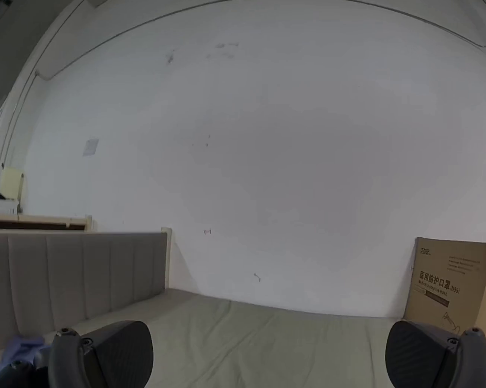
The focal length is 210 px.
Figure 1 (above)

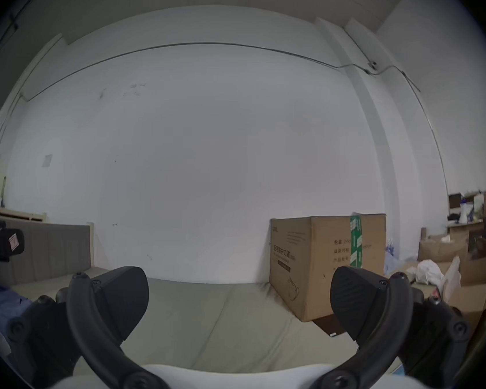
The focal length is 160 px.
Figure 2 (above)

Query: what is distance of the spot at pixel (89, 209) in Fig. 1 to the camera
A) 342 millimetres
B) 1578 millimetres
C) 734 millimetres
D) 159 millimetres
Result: B)
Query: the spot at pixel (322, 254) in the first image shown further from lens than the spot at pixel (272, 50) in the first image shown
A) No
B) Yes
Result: A)
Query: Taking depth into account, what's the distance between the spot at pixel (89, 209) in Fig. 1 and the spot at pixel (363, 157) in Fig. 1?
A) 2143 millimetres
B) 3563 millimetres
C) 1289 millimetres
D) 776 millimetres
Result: A)
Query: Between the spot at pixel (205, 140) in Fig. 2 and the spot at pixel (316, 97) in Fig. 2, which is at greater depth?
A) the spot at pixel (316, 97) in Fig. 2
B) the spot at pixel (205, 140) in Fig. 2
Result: A)
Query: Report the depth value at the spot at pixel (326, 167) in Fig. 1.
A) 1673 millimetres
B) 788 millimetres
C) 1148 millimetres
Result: C)
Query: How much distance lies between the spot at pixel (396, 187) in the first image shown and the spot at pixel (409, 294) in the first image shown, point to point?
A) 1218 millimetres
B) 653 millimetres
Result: B)
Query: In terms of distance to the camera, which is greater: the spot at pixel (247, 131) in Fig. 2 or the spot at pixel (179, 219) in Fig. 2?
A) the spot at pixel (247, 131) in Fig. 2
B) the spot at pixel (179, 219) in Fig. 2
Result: A)
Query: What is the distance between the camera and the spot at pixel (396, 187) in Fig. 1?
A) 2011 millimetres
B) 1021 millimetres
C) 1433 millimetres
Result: B)
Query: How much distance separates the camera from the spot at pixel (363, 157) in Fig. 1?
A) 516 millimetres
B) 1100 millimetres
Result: B)
